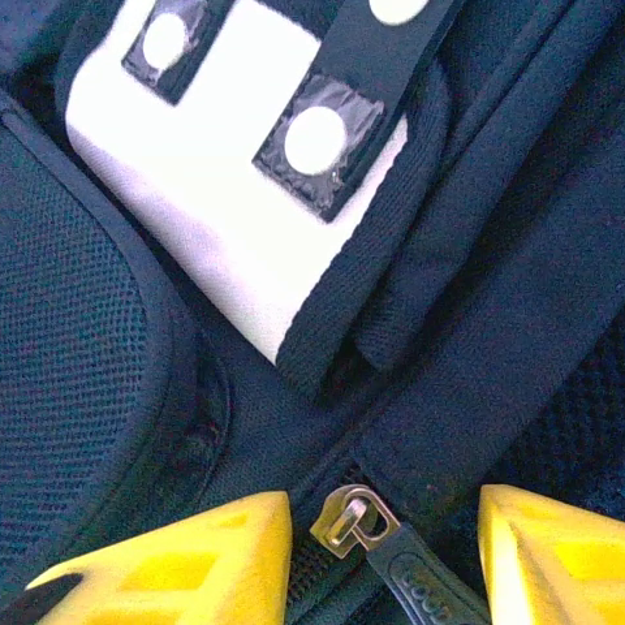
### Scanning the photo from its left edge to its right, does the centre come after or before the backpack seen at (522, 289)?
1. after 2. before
2

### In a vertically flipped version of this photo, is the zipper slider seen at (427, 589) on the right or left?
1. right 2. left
1

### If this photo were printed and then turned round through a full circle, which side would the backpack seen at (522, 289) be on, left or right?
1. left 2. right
2

